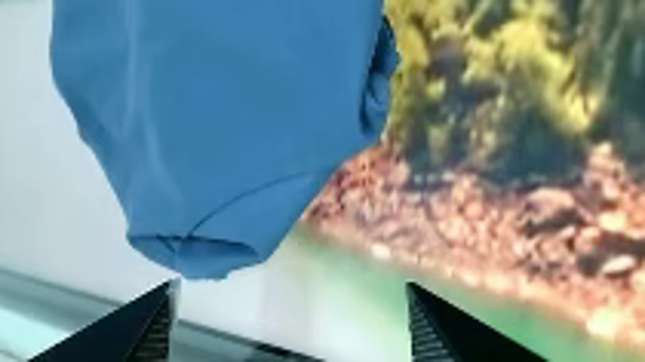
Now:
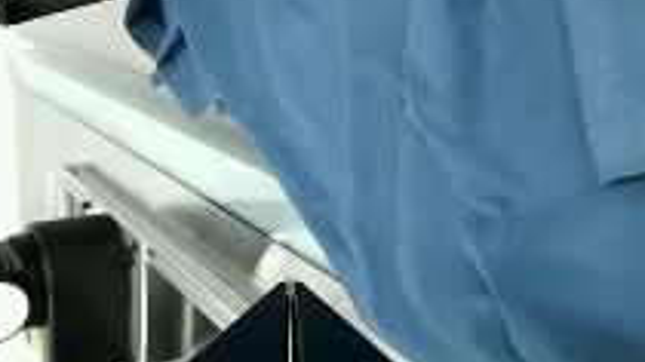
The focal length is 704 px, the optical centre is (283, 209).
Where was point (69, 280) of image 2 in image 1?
out of view
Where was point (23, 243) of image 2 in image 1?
out of view
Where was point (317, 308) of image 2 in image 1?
on the gripper
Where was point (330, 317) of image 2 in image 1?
on the gripper
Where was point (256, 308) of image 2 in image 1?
on the gripper
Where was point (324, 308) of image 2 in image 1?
on the gripper
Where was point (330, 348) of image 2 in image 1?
on the gripper
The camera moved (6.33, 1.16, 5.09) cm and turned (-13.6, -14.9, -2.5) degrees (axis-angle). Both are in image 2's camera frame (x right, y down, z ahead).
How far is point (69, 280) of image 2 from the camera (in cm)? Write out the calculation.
Match in image 1: out of view, so can't triangulate
Depth ≈ 59.6 cm
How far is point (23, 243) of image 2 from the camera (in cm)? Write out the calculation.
Match in image 1: out of view, so can't triangulate
Depth ≈ 59.4 cm
